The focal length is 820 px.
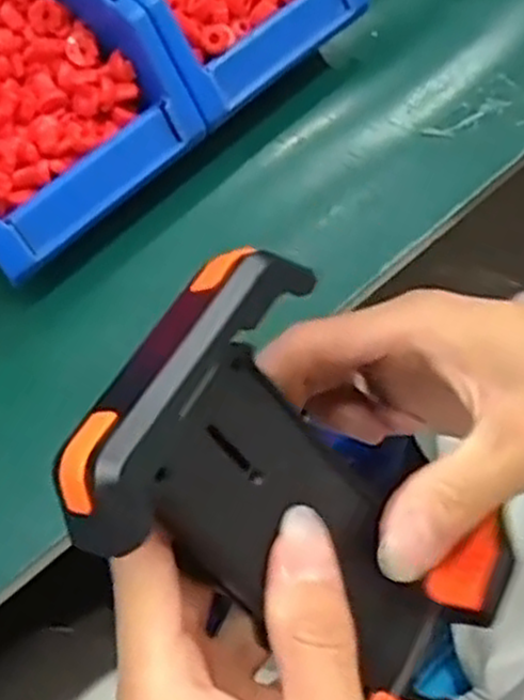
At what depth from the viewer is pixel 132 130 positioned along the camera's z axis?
372mm

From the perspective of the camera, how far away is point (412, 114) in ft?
1.444

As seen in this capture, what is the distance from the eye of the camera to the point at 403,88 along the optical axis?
44.7cm

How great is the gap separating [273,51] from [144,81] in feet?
0.235

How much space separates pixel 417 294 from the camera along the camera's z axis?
0.281m

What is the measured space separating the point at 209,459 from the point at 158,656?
0.168ft

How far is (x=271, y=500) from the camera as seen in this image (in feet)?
0.766

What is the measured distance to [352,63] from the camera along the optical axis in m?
0.451

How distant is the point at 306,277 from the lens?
0.223 meters

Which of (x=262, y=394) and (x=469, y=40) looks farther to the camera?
(x=469, y=40)

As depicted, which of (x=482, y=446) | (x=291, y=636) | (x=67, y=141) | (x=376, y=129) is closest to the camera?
(x=291, y=636)

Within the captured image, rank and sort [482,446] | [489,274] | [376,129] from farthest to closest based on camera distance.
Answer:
[489,274] > [376,129] > [482,446]

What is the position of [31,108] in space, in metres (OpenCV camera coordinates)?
(-0.108, -0.113, 0.367)

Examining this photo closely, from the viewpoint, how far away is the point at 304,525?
0.235 metres

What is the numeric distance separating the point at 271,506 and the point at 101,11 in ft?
0.830

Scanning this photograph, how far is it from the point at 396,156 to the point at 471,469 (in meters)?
0.218

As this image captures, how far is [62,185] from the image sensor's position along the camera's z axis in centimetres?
35.9

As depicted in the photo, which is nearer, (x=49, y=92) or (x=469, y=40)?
(x=49, y=92)

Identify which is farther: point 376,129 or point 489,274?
point 489,274

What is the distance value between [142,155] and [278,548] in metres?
0.217

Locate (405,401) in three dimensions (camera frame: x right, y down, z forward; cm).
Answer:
(5.5, 1.9, 32.4)

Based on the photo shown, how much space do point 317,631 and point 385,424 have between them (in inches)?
4.74

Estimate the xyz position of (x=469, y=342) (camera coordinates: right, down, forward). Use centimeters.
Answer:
(6.6, -0.3, 27.2)
